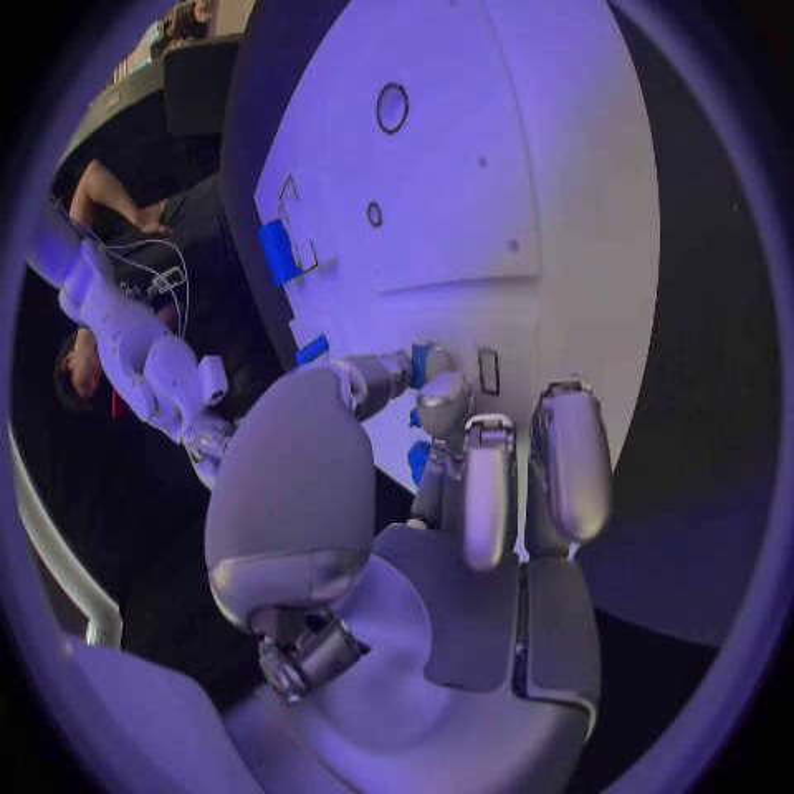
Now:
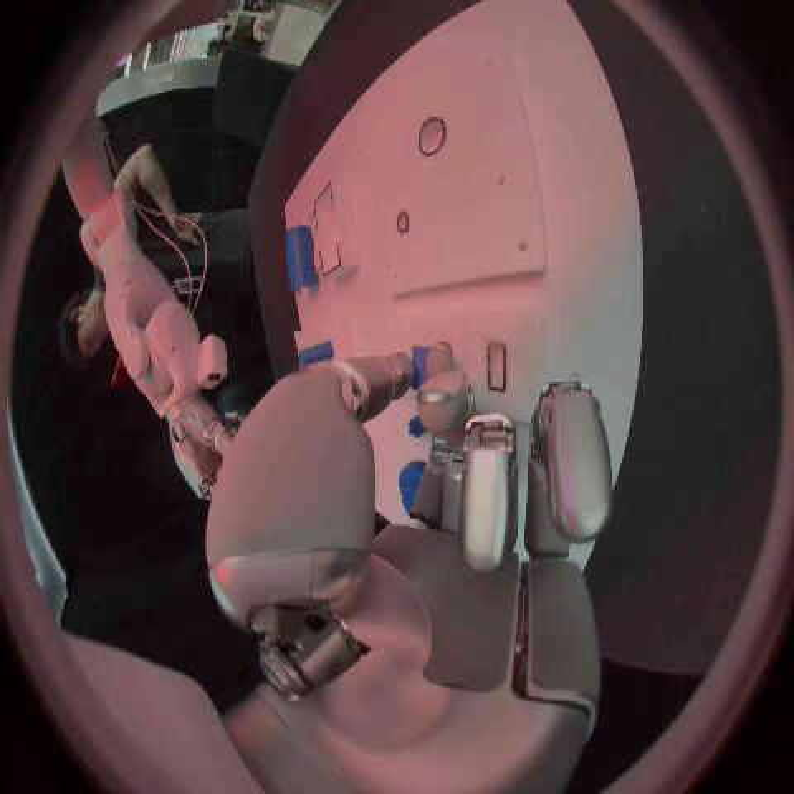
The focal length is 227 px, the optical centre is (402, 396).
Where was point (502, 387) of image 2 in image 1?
[496, 391]
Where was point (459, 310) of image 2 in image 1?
[448, 309]
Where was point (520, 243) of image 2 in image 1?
[511, 242]
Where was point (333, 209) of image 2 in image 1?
[299, 202]
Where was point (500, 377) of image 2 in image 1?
[493, 382]
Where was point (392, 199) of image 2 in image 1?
[359, 188]
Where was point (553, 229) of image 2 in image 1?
[552, 220]
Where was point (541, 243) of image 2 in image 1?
[538, 240]
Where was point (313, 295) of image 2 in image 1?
[299, 289]
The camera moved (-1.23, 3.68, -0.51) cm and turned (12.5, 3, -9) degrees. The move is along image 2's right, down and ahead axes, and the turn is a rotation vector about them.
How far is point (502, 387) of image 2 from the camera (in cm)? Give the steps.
In image 1: (496, 391)
Lens distortion: small
With the camera's turn undone = (496, 391) rotated by (-12.5, -3, 9) degrees = (480, 455)
Shift in y = 455 − 387 = 68 px
Pixels from centre = 455 − 396 = 59 px
Depth = (focal length × move down − pixels from centre × move ahead) / shift = (227 × 3.68 − 59 × (-0.51)) / 68 = (835.36 − (-30.09)) / 68 = 865.45 / 68 = 12.7 cm
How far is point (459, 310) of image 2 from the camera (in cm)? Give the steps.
In image 1: (448, 309)
Lens distortion: too large to triangulate
Estimated depth ≈ 14.0 cm
